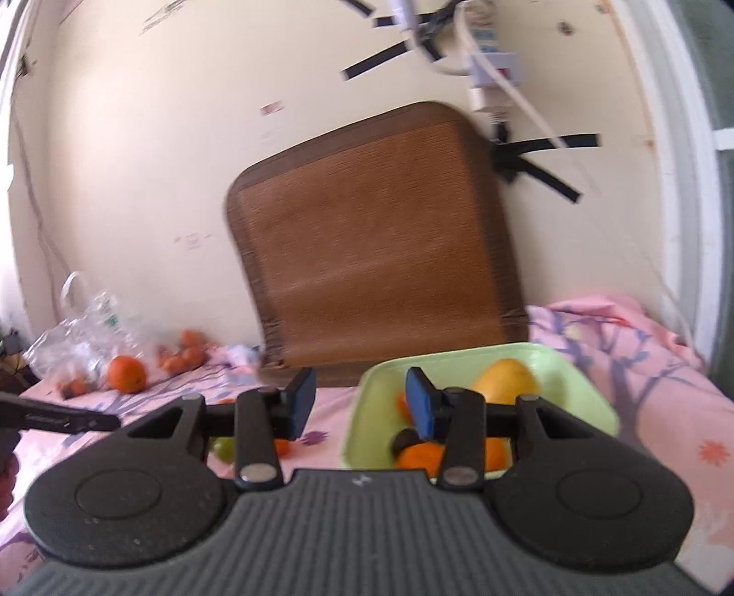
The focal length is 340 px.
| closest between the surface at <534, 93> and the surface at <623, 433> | surface at <623, 433> |
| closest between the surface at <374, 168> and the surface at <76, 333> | surface at <374, 168> |
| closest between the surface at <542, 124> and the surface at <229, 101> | surface at <542, 124> |
